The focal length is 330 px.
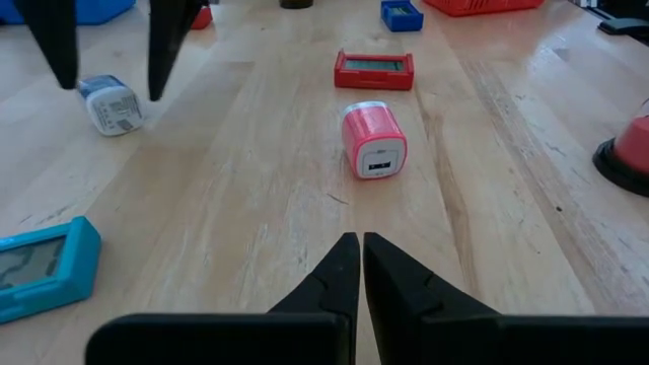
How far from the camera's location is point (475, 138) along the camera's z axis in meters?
0.211

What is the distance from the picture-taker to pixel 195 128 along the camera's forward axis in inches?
8.96

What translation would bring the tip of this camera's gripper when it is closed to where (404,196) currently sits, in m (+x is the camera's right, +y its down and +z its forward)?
(0.031, -0.014, 0.065)

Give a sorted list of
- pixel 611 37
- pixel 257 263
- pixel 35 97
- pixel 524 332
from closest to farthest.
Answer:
1. pixel 524 332
2. pixel 257 263
3. pixel 35 97
4. pixel 611 37

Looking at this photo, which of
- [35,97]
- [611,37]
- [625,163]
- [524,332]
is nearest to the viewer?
[524,332]

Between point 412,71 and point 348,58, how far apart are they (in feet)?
0.183

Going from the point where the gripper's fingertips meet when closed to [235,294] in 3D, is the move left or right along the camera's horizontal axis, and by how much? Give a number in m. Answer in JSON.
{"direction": "left", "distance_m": 0.048}

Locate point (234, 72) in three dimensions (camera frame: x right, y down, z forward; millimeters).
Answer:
(-82, -101, 291)

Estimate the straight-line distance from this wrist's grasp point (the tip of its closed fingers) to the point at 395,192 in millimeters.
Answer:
75

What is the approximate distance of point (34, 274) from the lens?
0.427 ft

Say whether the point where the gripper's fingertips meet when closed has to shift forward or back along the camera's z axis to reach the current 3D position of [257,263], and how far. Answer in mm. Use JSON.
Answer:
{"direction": "forward", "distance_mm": 37}

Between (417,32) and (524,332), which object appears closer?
(524,332)

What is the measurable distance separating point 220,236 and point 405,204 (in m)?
0.094

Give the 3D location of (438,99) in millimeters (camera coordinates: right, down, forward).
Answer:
(84, -65, 248)

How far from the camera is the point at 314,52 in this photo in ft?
1.056

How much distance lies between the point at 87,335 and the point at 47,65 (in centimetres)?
31.2

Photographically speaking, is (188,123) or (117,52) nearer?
(188,123)

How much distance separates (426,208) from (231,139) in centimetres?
13.0

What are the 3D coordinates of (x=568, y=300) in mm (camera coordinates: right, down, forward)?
(97, 46, 130)

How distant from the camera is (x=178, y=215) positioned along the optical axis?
0.553ft

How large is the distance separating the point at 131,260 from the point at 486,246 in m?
0.162

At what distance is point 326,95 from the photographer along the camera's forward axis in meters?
0.256

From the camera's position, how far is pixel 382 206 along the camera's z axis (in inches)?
6.67

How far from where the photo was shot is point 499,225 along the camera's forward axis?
15.9cm

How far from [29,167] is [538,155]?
0.311m

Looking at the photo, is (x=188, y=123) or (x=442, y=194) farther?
(x=188, y=123)

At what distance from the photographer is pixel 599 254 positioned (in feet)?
0.475
